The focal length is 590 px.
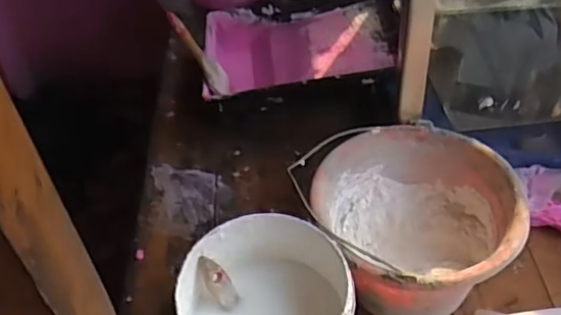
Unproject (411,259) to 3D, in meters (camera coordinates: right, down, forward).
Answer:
(0.172, 0.134, 0.767)

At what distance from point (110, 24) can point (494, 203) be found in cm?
210.9

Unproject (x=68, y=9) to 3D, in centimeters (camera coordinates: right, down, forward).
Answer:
(-84.9, -59.3, 239.2)

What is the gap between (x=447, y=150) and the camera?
771 mm

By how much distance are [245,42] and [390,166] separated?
53.3 cm

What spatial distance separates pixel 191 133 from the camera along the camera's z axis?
104.6 centimetres

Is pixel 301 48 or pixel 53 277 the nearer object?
pixel 53 277

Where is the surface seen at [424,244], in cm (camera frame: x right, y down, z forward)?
(19.2, 11.5, 77.5)

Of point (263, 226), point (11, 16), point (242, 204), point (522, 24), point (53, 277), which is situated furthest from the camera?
point (11, 16)

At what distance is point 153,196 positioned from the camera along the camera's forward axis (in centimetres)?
94.6

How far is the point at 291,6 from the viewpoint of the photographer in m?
1.202

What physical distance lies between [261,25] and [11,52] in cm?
153.4

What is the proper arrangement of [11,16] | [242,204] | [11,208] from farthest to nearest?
[11,16] > [242,204] > [11,208]

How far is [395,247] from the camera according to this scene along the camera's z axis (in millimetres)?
787

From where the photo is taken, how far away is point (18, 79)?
2.416 m

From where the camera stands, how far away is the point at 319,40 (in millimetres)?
1149

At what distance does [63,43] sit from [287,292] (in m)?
2.062

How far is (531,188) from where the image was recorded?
850 mm

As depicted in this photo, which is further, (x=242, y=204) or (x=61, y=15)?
(x=61, y=15)

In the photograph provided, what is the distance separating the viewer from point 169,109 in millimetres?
1119

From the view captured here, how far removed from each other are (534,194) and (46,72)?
6.774 ft

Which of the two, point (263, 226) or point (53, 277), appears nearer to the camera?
point (53, 277)

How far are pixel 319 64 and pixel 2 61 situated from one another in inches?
69.18
